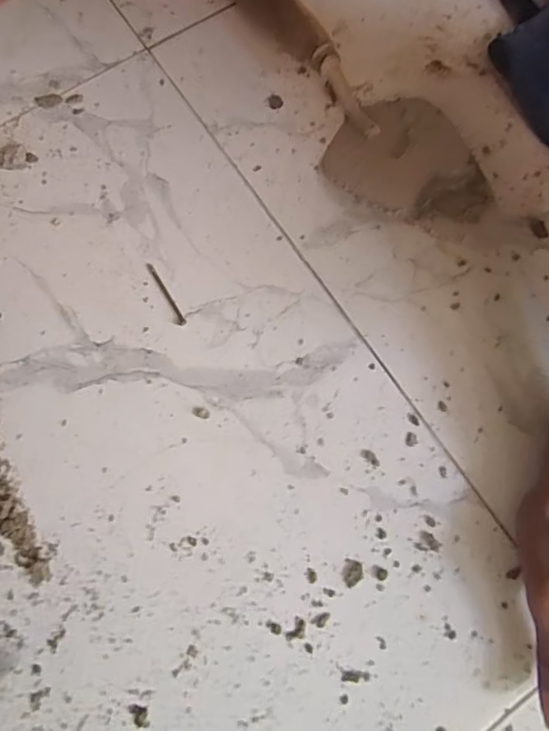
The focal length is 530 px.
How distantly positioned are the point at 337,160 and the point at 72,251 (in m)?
0.20

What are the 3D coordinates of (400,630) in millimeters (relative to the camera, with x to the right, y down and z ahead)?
(72, 147, 322)

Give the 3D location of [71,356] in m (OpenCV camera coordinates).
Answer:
(-0.131, -0.008, 0.358)

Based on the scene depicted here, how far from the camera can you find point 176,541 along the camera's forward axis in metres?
0.34

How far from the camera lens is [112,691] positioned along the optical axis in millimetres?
326

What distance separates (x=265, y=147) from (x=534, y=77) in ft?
0.69

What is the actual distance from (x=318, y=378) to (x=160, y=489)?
118mm

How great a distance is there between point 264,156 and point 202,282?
0.351 feet

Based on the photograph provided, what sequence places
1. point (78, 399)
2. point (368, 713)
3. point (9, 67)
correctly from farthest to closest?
point (9, 67) → point (78, 399) → point (368, 713)

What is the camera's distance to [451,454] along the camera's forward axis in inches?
13.18

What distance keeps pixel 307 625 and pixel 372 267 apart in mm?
221

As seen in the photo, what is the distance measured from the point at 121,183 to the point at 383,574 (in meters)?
0.31

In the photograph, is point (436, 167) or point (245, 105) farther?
point (245, 105)

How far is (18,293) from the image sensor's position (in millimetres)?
367

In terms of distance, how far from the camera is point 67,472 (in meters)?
0.35

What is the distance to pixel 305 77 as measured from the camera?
0.38 meters

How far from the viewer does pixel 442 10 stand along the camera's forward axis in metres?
0.39

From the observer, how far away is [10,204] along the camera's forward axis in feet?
1.25

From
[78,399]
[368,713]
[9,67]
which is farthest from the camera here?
[9,67]

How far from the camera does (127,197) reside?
0.38 meters

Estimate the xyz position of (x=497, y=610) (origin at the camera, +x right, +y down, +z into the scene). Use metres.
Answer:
(0.128, 0.137, 0.320)

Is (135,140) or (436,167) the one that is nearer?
(436,167)

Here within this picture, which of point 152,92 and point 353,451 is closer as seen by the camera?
point 353,451
